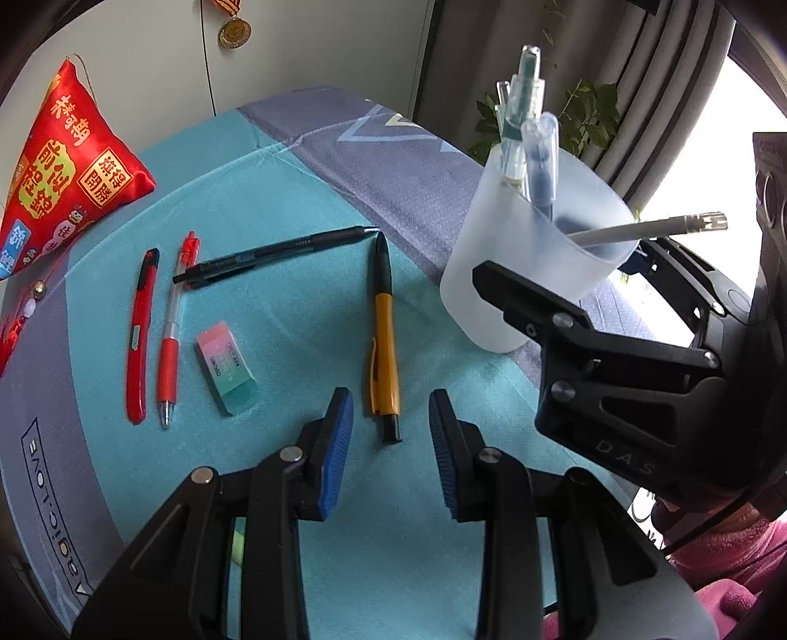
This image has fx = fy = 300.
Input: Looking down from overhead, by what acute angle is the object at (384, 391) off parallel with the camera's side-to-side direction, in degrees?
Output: 87 degrees
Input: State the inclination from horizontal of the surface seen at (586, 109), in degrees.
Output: 80 degrees
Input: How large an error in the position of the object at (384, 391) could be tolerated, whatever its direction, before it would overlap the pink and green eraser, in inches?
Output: 2.1 inches
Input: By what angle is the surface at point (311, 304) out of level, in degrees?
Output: 0 degrees
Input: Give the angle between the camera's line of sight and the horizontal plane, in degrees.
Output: 60 degrees
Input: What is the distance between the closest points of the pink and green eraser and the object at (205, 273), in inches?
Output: 1.3 inches
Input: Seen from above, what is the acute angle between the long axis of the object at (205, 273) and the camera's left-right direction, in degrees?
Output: 24 degrees
